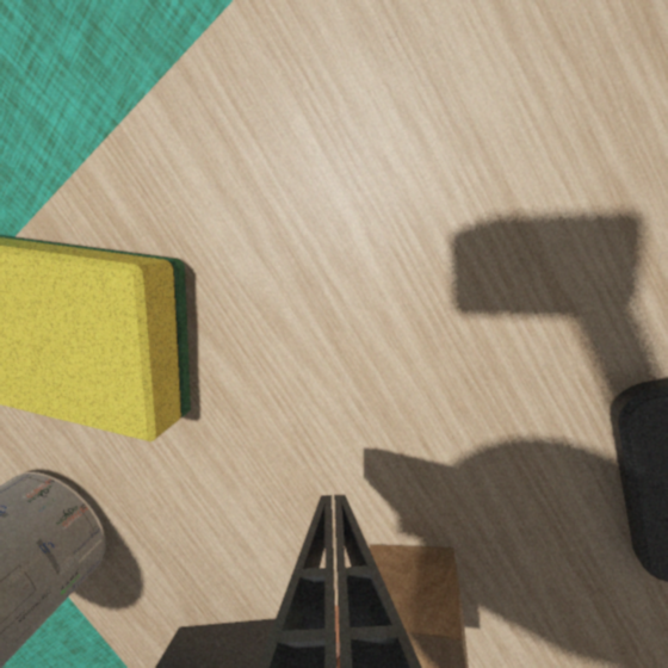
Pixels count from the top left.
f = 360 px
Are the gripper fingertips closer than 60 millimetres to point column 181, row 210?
no

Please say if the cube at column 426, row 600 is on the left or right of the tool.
Should be right.

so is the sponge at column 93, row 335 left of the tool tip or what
yes

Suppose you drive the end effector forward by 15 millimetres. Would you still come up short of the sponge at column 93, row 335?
yes

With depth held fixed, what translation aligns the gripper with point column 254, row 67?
Move 23 millimetres to the left and 131 millimetres up.

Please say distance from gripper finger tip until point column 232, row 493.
It's 74 millimetres.

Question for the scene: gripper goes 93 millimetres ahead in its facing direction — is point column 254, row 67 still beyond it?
no

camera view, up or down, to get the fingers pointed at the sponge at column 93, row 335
Move the hand up.

